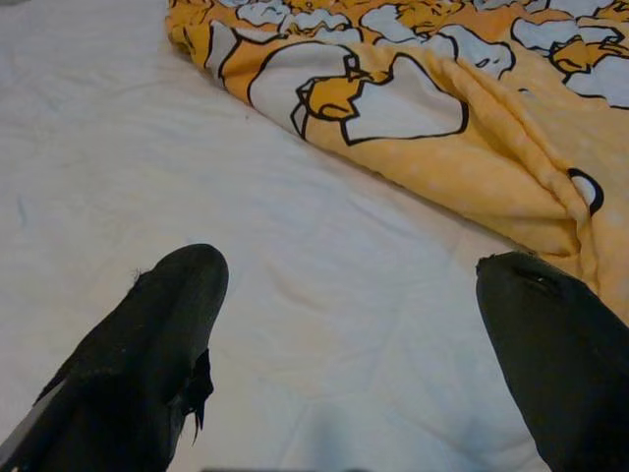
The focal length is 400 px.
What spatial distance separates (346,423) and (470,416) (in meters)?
0.078

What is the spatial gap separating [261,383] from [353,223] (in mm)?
154

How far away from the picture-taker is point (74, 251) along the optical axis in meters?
0.354

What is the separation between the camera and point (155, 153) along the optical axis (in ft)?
1.462

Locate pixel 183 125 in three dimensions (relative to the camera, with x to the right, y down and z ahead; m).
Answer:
(-0.162, -0.136, 0.481)

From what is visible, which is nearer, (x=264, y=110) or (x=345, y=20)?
(x=264, y=110)

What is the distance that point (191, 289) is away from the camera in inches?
3.16

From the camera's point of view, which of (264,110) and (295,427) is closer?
(295,427)

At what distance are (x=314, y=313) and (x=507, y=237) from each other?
16.8 centimetres

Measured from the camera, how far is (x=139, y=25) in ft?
2.359

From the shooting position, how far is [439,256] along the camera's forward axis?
1.048ft

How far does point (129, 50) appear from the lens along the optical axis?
2.119 feet

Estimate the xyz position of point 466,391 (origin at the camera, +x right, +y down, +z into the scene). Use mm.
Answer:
(96, 99, 258)

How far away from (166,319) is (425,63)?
0.424 m

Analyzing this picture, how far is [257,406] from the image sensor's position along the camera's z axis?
0.255m

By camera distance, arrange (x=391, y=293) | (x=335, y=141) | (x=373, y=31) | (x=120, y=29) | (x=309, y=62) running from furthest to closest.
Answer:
(x=120, y=29)
(x=373, y=31)
(x=309, y=62)
(x=335, y=141)
(x=391, y=293)

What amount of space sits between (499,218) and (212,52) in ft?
1.340

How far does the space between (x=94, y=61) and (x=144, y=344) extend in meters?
0.717

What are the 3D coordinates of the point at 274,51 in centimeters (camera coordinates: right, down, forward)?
(-5.2, -22.4, 47.8)

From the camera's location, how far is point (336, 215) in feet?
1.174

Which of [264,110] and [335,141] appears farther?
[264,110]

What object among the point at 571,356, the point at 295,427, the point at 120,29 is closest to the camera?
the point at 571,356

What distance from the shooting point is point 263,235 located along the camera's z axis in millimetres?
350
